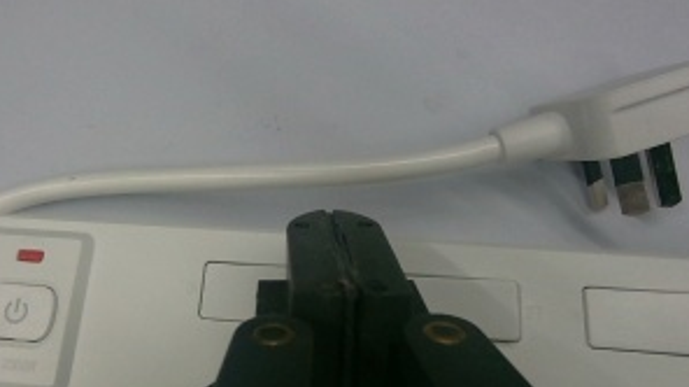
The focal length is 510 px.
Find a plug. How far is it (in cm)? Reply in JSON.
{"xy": [650, 108], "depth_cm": 11.6}
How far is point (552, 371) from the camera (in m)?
0.11
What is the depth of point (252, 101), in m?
0.17
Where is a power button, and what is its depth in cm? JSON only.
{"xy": [17, 311], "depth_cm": 12.2}
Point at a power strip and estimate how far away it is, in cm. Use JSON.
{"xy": [103, 306], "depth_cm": 12.2}
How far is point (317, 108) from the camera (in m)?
0.16
